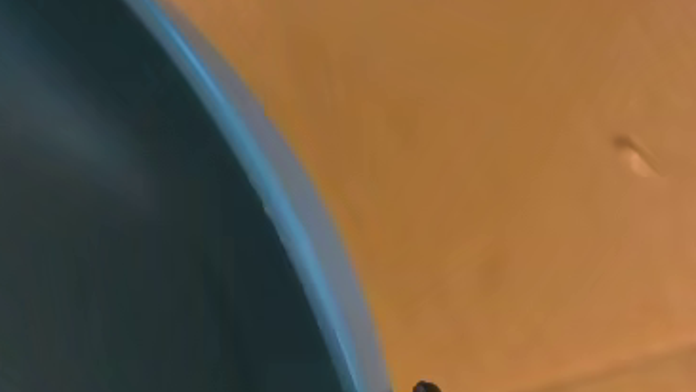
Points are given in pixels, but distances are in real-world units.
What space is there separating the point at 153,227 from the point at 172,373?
31 millimetres

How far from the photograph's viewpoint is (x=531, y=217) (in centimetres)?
37.2

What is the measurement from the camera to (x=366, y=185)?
0.432m

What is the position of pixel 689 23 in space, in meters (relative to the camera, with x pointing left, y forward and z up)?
(-0.177, 0.311, 0.089)

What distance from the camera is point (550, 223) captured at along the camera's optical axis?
366 millimetres

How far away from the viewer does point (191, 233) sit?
0.118 meters

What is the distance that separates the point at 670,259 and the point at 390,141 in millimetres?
186

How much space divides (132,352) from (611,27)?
302 mm

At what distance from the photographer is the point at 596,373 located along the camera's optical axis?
1.205 feet

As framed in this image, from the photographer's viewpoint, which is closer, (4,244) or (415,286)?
(4,244)

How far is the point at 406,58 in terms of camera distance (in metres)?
0.399

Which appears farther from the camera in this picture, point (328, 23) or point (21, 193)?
point (328, 23)

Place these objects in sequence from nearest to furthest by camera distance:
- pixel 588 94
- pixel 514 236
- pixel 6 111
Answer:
pixel 6 111
pixel 588 94
pixel 514 236

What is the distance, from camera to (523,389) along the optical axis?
39.5cm

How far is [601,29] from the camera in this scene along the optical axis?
0.334 meters

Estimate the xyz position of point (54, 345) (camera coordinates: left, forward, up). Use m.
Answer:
(0.064, 0.138, -0.033)

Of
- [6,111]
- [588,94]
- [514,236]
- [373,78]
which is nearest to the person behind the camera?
[6,111]

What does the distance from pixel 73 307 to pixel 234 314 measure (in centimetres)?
4.1

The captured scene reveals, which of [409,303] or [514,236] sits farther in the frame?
[409,303]

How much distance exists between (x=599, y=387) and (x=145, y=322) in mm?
323

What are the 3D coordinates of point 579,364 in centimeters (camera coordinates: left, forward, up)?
(-14.4, 37.2, -10.4)

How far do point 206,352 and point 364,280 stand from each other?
0.328 metres

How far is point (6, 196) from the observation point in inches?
5.30
